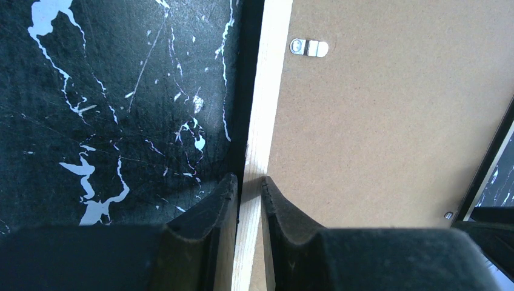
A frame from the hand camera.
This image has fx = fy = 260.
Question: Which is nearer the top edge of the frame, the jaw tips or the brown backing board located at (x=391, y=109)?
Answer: the brown backing board located at (x=391, y=109)

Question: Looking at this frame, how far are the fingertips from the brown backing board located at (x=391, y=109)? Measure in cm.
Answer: 12.3 cm

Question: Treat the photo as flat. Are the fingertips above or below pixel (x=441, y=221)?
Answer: above

